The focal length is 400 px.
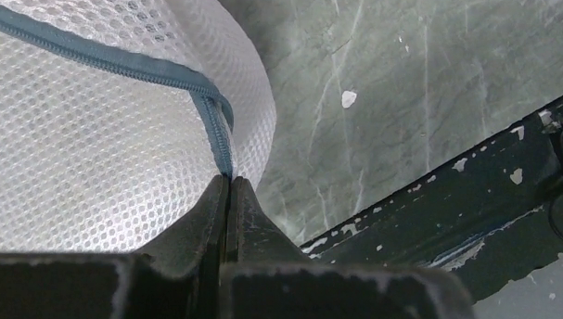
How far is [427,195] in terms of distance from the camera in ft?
0.90

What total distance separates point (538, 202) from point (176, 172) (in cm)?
24.9

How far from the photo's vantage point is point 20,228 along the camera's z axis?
0.575 feet

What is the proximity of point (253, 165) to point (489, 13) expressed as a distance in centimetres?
16.5

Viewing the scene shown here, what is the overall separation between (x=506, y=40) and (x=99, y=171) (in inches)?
9.25

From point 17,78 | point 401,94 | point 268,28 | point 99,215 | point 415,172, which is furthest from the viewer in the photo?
point 415,172

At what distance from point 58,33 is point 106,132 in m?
0.06

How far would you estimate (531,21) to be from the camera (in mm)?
238

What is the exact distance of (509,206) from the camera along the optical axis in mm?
284

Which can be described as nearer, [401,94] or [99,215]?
[99,215]

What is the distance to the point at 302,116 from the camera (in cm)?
24.0

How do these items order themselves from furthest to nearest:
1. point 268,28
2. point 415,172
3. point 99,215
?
point 415,172
point 268,28
point 99,215

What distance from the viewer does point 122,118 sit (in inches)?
6.45

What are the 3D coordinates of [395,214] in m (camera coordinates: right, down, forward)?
(0.075, 0.036, 0.275)

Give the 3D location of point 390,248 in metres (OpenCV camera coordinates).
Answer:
(0.074, 0.061, 0.285)

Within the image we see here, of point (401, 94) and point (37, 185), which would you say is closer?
point (37, 185)

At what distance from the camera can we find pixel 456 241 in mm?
289

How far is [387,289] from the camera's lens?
3.4 cm

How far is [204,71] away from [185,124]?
0.106ft

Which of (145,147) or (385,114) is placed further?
(385,114)

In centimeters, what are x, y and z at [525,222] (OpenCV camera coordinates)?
(16.6, 4.2, 28.8)

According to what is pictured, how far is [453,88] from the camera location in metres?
0.25

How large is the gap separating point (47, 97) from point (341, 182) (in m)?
0.17
